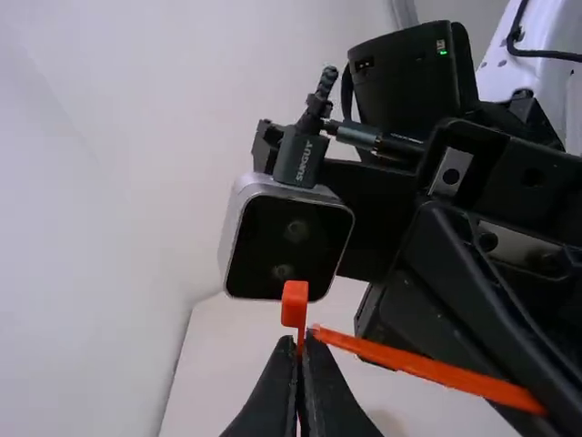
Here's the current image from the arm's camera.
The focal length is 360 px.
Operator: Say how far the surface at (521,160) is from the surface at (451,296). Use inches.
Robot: approximately 2.3 in
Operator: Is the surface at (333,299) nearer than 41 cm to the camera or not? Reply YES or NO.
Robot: NO
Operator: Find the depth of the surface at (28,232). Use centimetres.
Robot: approximately 57.2 cm
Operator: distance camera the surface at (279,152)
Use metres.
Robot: approximately 0.124 m
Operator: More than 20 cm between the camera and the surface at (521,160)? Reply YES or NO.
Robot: NO
